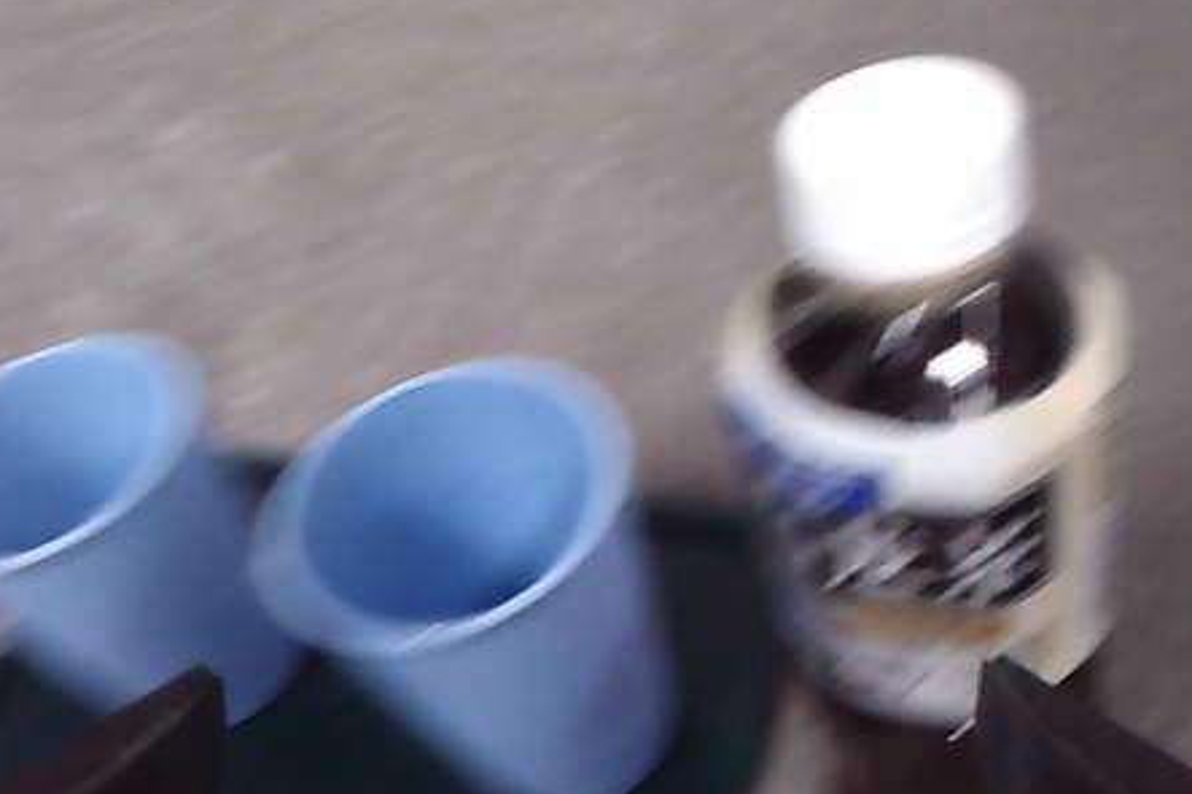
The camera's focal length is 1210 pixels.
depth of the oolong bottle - 178 mm
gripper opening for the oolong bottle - 60 mm
